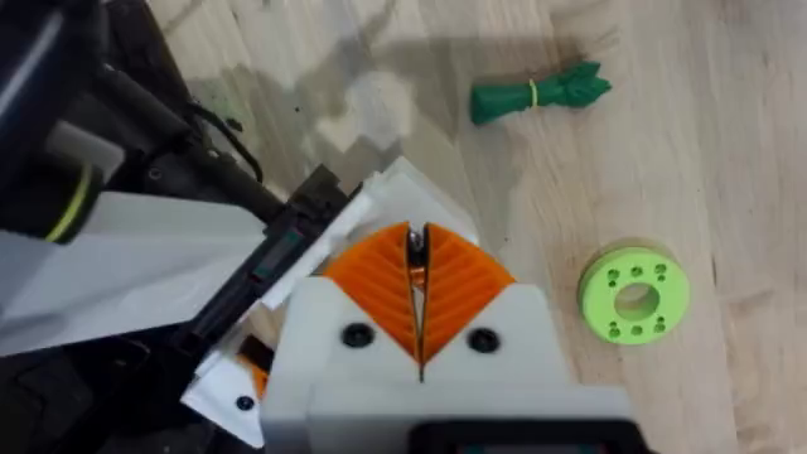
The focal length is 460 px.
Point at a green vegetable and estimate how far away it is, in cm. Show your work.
Pixel: (540, 92)
Edges: (469, 108), (604, 79)
Size in the image = sqrt((604 - 469)^2 + (108 - 79)^2) = 138 px
Real size: about 9.8 cm
Distance = focal length * real size / size in the image = 460 * 9.8 / 138 = 32.7 cm
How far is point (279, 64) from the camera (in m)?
0.362
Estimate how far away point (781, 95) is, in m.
0.358
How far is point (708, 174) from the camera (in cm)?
37.8
